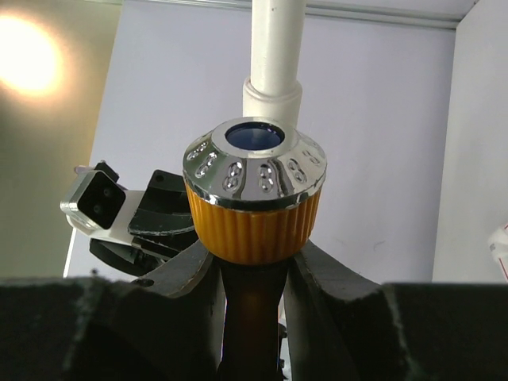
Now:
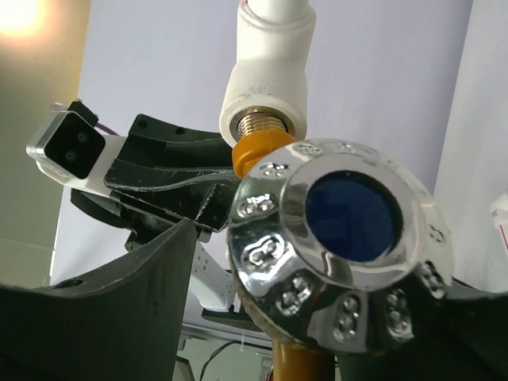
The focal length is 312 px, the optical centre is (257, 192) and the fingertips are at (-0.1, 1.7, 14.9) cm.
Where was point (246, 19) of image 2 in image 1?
[249, 93]
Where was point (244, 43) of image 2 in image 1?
[247, 110]
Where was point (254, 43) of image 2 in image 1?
[255, 110]
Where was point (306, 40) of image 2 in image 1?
[295, 106]
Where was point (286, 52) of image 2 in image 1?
[280, 116]
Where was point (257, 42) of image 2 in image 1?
[258, 110]
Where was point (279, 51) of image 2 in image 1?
[275, 116]
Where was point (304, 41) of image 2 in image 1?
[294, 108]
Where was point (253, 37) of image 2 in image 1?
[254, 106]
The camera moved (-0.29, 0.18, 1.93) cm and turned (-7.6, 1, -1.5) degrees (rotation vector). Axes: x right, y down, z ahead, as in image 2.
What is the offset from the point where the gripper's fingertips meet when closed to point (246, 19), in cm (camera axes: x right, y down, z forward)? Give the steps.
Same point in image 1: (249, 93)
Lens distortion: small
Corrected for the turn = (249, 93) rotated by (7.6, -1, 1.5) degrees = (246, 45)
Shift in y = 45 - 19 = 26 px
Pixels from centre = 45 - 192 = -147 px
Depth = (focal length * move down - pixels from centre * move ahead) / shift = (312 * 0.18 - (-147) * 1.93) / 26 = (56.16 - (-283.71)) / 26 = 339.87 / 26 = 13.1 cm
Right of the camera = (x - centre x) * depth / focal length = (246 - 257) * 13.1 / 312 = -0.5 cm
Down from the camera = (y - centre y) * depth / focal length = (19 - 192) * 13.1 / 312 = -7.3 cm
From the fingertips = (right, down, depth) - fingertips = (-0.5, -7.3, 13.1) - (-0.1, 1.7, 14.9) = (-0.4, -9.0, -1.8) cm
Is that point where the fingertips would close? no
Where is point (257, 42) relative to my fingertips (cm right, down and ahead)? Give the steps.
Same point in image 1: (258, 110)
Lens distortion: small
Corrected for the turn = (258, 110) rotated by (7.6, -1, 1.5) degrees = (255, 64)
Shift in y = 64 - 42 = 22 px
Pixels from centre = 64 - 192 = -128 px
Depth = (focal length * move down - pixels from centre * move ahead) / shift = (312 * 0.18 - (-128) * 1.93) / 22 = (56.16 - (-247.04)) / 22 = 303.2 / 22 = 13.8 cm
Right of the camera = (x - centre x) * depth / focal length = (257 - 257) * 13.8 / 312 = 0.0 cm
Down from the camera = (y - centre y) * depth / focal length = (42 - 192) * 13.8 / 312 = -6.6 cm
From the fingertips = (right, down, depth) - fingertips = (0.0, -6.6, 13.8) - (-0.1, 1.7, 14.9) = (0.1, -8.3, -1.1) cm
Is that point where the fingertips would close? no
